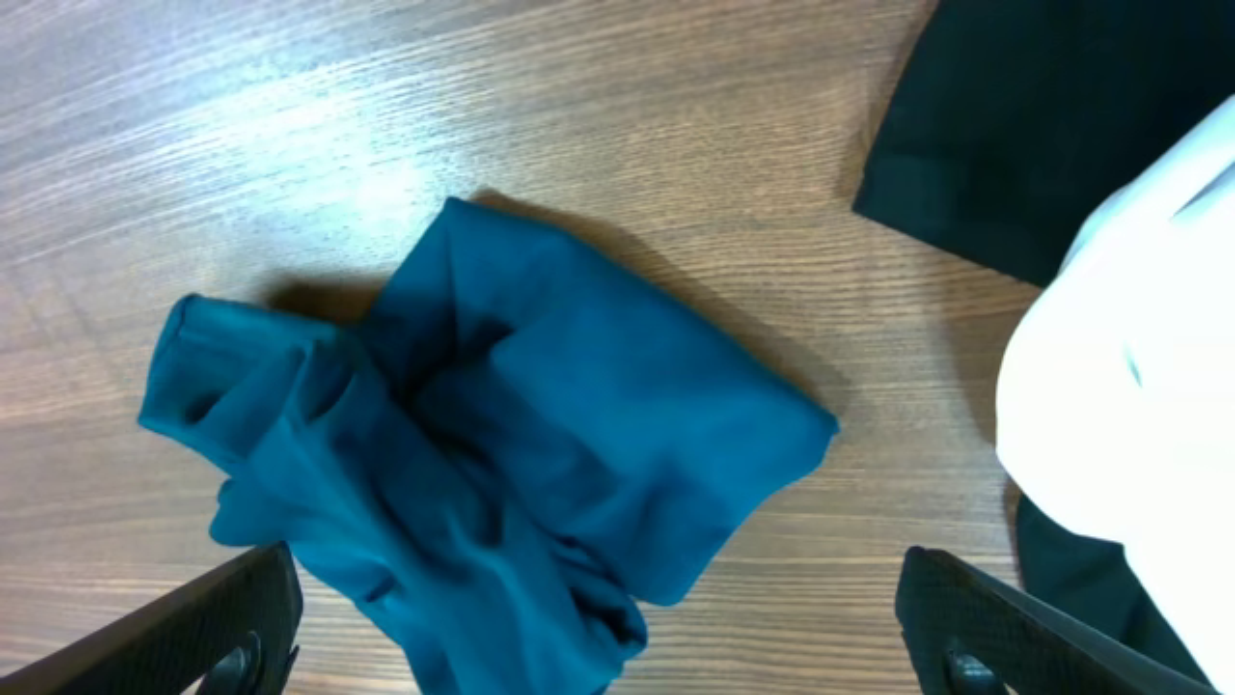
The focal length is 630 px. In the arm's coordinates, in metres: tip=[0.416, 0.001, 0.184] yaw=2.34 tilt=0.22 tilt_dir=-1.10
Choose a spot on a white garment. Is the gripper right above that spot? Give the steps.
White garment: pixel (1139, 348)
Going straight down, the gripper lands at: (705, 270)
Gap right in the image: about 0.145 m
Gap up in the image: about -0.005 m
Image right, in the arm's axes = (cos(yaw), sin(yaw)) = (cos(2.34), sin(2.34)) = (-0.696, 0.718)
Image up, in the arm's axes = (-sin(yaw), cos(yaw)) = (-0.718, -0.696)
Move = gap right * image right + gap up * image up = 0.145 * (-0.696, 0.718) + (-0.005) * (-0.718, -0.696) = (-0.097, 0.108) m
Goal = tip + move = (0.416, 0.001) + (-0.097, 0.108) = (0.319, 0.109) m
Length of the move = sqrt((-0.097)^2 + 0.108^2) = 0.145 m
Lined up (within 0.02 m)? 0.145 >= 0.02, so no
